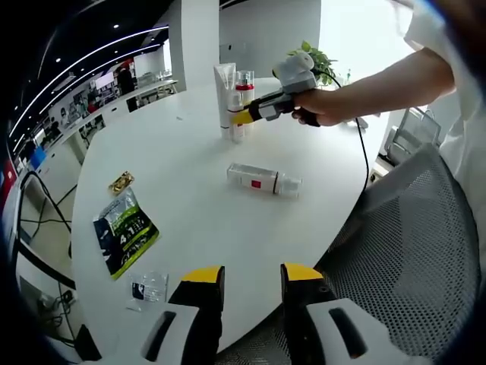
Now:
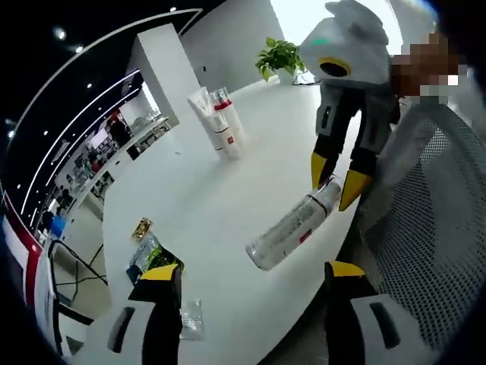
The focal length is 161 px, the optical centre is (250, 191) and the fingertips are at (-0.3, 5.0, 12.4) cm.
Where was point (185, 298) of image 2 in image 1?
[150, 268]
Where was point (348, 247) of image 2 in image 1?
[318, 264]
